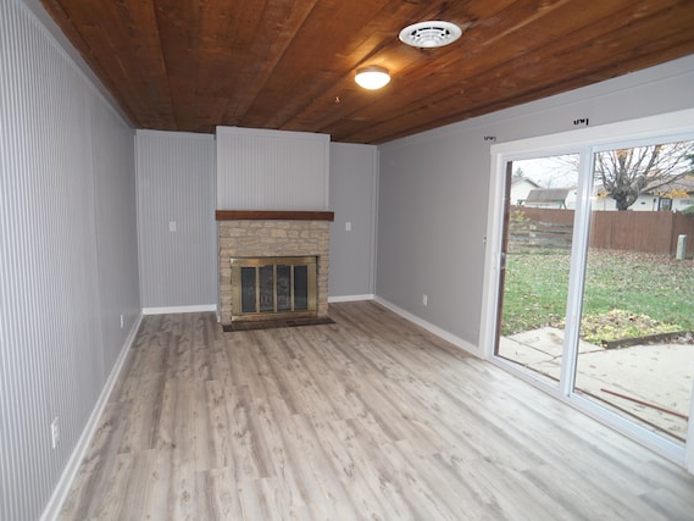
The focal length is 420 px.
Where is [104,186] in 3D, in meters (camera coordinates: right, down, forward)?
(-1.90, -0.58, 3.23)

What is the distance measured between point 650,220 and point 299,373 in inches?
110

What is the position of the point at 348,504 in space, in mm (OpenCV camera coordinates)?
(5, 1197, 2060)

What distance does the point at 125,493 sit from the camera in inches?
81.2

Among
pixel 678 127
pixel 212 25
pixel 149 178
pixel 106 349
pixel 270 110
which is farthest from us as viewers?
pixel 149 178

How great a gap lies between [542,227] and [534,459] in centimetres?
185

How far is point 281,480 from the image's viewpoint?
223 centimetres

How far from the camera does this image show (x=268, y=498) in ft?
6.84

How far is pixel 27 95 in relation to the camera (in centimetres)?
176

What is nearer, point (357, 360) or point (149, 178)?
point (357, 360)

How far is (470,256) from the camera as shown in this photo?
4267mm

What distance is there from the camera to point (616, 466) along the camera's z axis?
7.99ft

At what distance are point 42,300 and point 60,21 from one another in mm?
1354

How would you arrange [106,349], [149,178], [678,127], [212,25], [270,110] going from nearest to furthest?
[212,25]
[678,127]
[106,349]
[270,110]
[149,178]

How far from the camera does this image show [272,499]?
207 cm

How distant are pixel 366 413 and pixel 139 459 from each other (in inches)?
57.3

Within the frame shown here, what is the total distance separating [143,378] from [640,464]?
3.50 m

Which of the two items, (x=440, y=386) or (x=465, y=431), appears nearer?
(x=465, y=431)

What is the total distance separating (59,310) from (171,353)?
204 centimetres

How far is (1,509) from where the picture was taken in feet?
4.66

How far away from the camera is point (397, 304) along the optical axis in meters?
5.72

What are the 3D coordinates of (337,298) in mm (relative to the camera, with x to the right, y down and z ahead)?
(-149, 565, 6268)

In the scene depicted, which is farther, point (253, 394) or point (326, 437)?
point (253, 394)
